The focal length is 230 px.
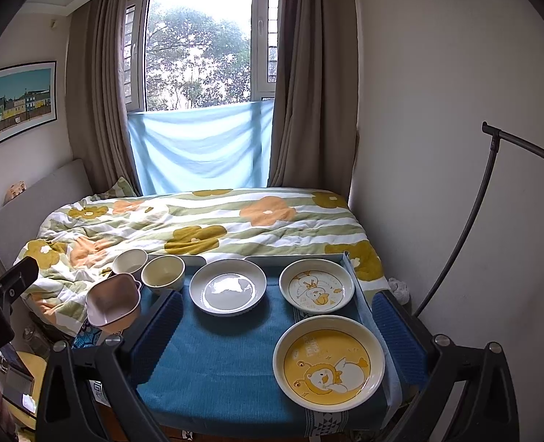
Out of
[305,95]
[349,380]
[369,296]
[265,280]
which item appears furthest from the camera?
[305,95]

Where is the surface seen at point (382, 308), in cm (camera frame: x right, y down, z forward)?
(5.6, 4.4, 9.8)

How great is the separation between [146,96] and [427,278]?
203.5 centimetres

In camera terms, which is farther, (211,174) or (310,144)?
(211,174)

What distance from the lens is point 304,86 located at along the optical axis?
3.835 feet

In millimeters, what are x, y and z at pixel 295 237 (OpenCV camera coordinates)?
(102, 73, 961)

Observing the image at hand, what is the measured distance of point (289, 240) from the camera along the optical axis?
0.951 m

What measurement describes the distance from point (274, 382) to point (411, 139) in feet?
2.889

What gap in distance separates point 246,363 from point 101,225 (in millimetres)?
1110

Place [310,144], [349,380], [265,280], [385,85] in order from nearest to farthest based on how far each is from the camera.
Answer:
1. [349,380]
2. [265,280]
3. [385,85]
4. [310,144]

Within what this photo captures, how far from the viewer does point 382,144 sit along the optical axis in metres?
0.946

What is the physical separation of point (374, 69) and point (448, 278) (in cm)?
101.8

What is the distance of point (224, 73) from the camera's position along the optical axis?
51.88 inches

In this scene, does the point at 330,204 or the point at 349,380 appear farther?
the point at 330,204

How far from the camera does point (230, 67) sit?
129.9cm

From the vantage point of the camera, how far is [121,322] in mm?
342

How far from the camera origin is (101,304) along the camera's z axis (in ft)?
1.312

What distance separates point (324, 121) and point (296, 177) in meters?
0.414

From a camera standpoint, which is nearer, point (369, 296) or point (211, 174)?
point (369, 296)

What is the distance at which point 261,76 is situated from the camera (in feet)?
4.275

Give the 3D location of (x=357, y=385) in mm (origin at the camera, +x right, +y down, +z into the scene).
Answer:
(137, 263, 269)

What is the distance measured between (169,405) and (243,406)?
126mm

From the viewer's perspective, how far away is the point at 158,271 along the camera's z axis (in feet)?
1.622
